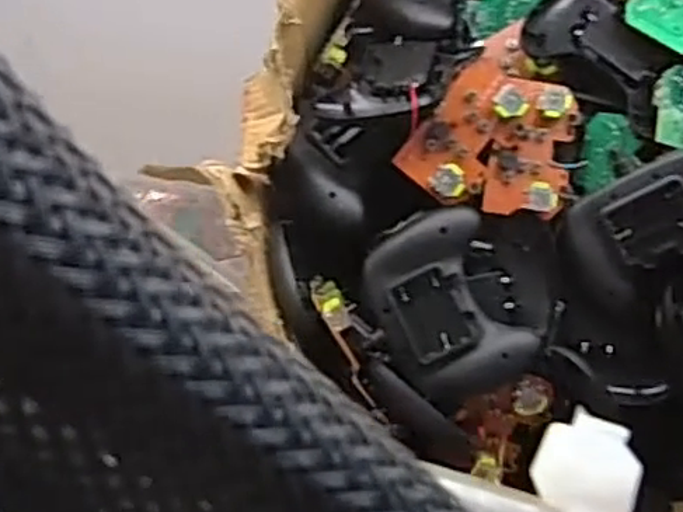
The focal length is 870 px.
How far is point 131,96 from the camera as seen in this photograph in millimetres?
2309

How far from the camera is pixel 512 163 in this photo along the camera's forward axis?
1.930ft

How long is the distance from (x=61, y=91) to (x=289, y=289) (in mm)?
1941

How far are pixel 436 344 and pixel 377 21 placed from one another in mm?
237

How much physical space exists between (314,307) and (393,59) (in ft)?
0.59

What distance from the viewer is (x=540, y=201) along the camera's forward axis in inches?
23.07

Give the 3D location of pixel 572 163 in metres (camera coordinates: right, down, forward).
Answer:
(0.163, -0.065, 0.604)

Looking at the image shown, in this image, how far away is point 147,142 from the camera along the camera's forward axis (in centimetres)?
237.6

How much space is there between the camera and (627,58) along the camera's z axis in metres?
0.60

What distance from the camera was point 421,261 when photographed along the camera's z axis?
576 millimetres

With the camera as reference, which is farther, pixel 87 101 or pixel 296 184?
pixel 87 101

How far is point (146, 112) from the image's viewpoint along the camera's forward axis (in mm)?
2336

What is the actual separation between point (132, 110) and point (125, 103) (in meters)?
0.03

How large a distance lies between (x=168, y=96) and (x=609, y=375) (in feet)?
6.14

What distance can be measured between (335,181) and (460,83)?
0.11 m

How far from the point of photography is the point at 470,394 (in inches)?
23.00

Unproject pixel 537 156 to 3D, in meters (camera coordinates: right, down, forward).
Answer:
(0.135, -0.069, 0.593)

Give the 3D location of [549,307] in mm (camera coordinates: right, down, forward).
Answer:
(140, 35, 583)

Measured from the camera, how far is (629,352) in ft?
1.96

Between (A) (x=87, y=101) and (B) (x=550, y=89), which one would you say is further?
(A) (x=87, y=101)
